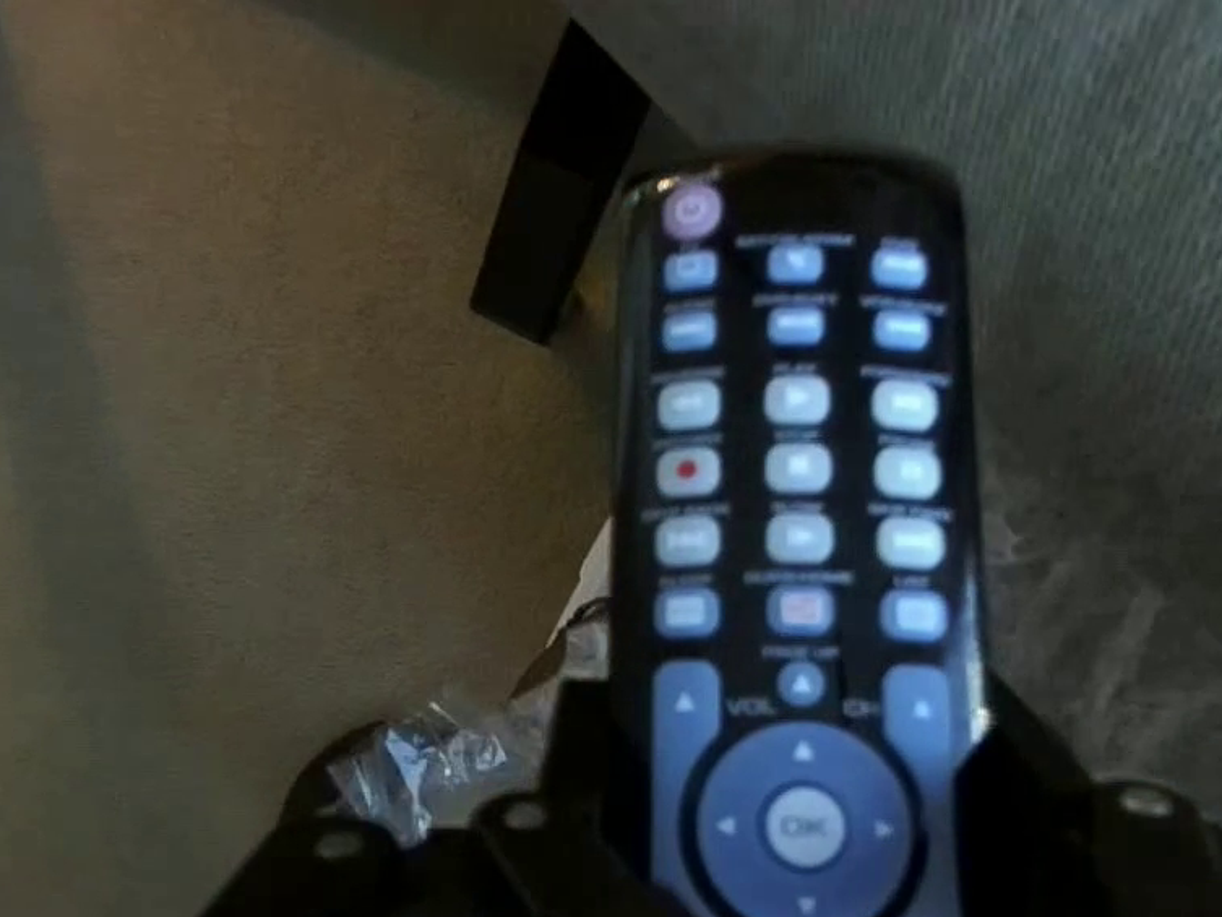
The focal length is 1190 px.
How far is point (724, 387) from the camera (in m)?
0.155
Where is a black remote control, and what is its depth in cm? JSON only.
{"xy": [797, 521], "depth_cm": 14.9}
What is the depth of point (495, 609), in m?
1.120
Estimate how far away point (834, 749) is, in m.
0.143
